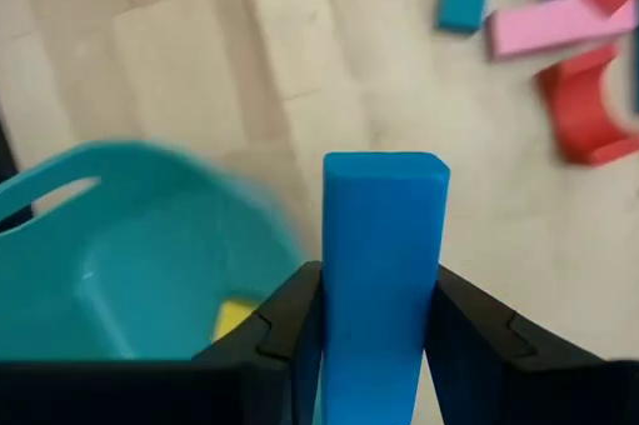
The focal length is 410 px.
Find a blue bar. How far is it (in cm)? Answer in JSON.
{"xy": [384, 269], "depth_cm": 8.6}
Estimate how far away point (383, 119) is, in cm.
25.1
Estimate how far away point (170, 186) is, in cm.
25.1
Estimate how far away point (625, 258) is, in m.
0.253
